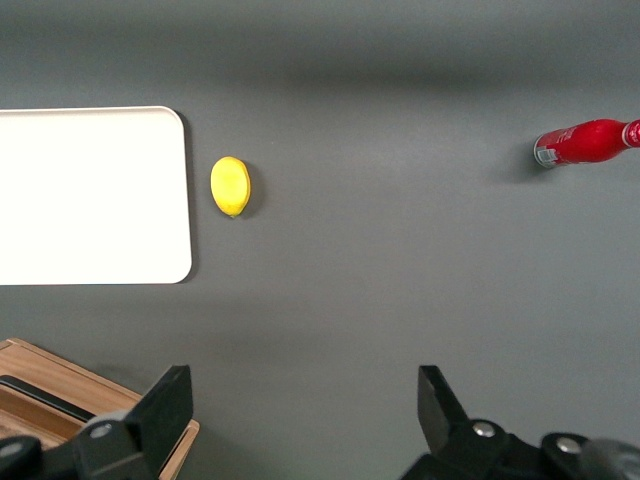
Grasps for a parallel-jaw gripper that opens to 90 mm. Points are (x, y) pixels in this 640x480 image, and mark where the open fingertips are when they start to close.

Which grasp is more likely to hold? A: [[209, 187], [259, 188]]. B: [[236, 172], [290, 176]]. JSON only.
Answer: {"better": "A", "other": "finger_hits_object"}

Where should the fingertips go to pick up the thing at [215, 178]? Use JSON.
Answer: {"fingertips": [[210, 186], [259, 187]]}

